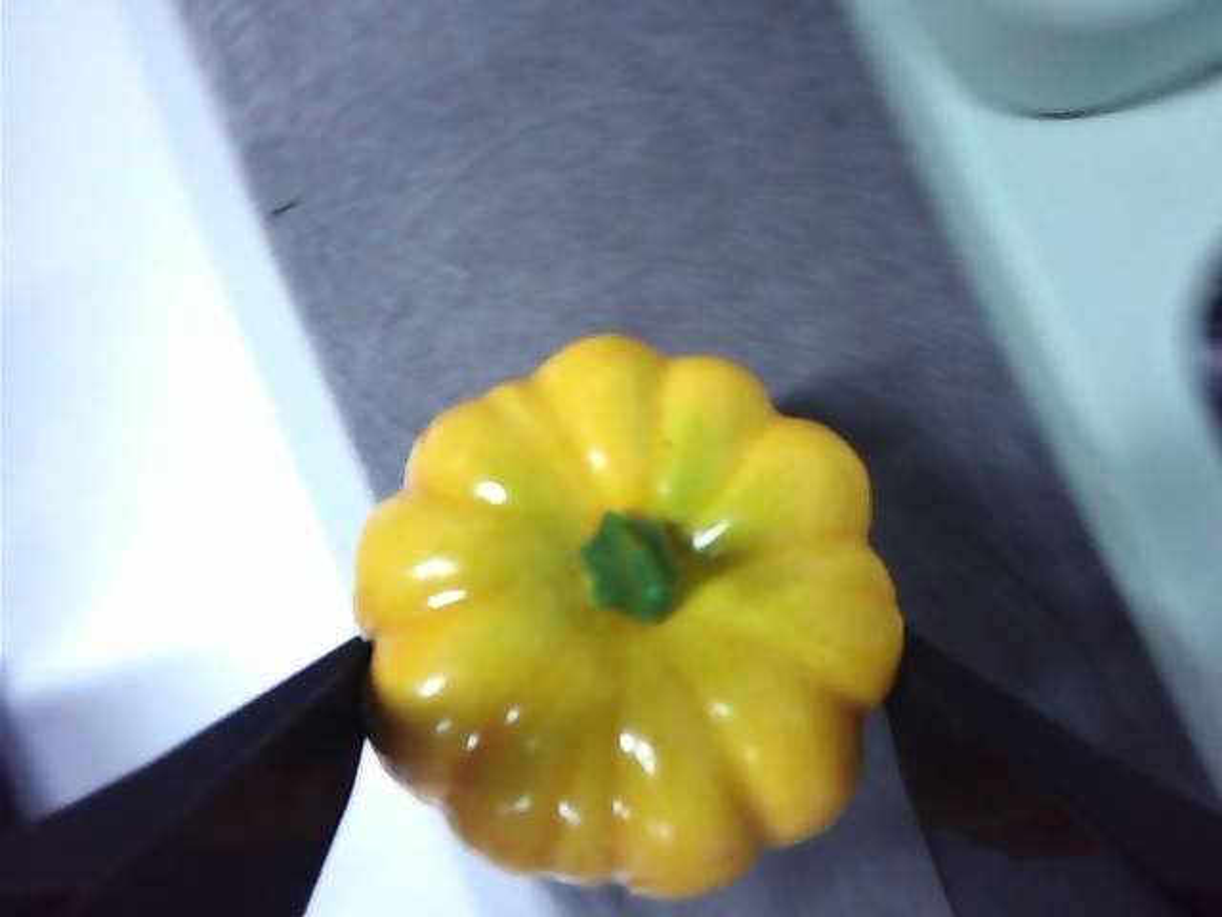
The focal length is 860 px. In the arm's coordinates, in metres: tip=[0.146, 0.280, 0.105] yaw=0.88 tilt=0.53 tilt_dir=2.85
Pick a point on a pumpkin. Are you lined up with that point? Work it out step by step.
Pumpkin: pixel (631, 608)
Where the gripper would land: (633, 662)
Offset right in the picture ≈ 0.005 m
Offset up in the picture ≈ 0.009 m
Picture right, in the arm's axes = (cos(yaw), sin(yaw)) = (cos(0.88), sin(0.88)) = (0.637, 0.771)
Picture up, in the arm's axes = (-sin(yaw), cos(yaw)) = (-0.771, 0.637)
Move = offset right × picture right + offset up × picture up = 0.005 × (0.637, 0.771) + 0.009 × (-0.771, 0.637) = (-0.004, 0.010) m
Target = tip + move = (0.146, 0.280) + (-0.004, 0.010) = (0.142, 0.290) m
Distance to move = √((-0.004)² + 0.010²) = 0.011 m
Lined up (within 0.02 m)? 0.011 < 0.02, so yes
